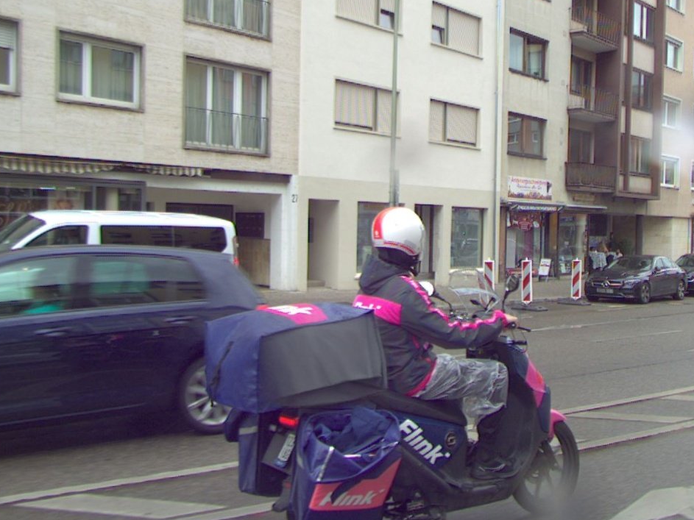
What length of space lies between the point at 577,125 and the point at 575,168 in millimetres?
2903

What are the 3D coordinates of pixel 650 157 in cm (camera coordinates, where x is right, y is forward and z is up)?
(1412, 3334, 458)

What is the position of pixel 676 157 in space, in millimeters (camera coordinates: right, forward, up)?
(16741, 36359, 4977)

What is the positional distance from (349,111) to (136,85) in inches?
256

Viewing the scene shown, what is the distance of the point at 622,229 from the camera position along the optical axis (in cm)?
3673

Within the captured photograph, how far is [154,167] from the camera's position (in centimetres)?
1688

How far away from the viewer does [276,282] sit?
10.6ft

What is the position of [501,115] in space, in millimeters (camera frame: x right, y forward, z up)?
(5529, 25755, 5002)

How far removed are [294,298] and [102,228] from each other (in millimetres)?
9164

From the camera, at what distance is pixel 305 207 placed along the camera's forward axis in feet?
69.9

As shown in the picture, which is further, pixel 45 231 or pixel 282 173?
pixel 282 173

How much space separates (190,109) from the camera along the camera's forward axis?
17484 mm

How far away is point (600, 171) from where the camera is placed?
2988 centimetres

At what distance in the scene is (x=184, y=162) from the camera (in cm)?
1708

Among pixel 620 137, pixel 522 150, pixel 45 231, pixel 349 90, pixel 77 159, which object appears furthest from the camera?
pixel 620 137

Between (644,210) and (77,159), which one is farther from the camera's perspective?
(644,210)

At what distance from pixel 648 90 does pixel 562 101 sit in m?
7.24

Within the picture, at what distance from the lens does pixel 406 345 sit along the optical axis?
3.50 m

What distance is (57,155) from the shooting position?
15.2 m

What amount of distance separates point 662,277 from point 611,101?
1039cm

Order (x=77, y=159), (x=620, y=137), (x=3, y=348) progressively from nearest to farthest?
(x=3, y=348) → (x=77, y=159) → (x=620, y=137)

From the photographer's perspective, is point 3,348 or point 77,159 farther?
point 77,159

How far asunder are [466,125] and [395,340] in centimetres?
2203
